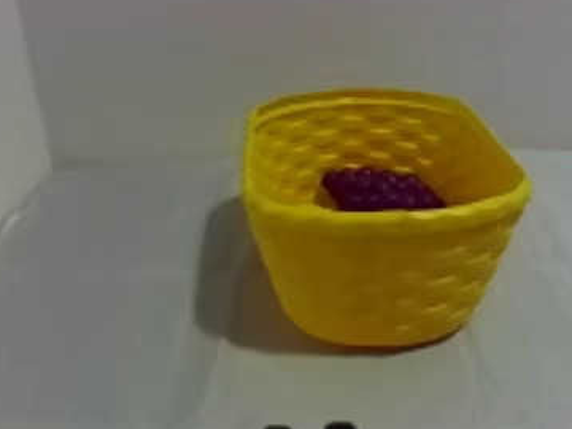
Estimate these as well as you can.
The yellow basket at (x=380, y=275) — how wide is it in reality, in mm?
163mm

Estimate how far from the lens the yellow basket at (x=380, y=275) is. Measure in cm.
36.2cm

